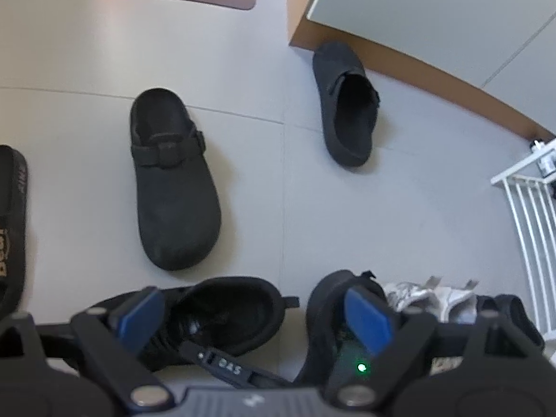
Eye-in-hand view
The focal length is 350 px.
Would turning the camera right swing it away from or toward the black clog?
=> away from
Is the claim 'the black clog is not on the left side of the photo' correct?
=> no
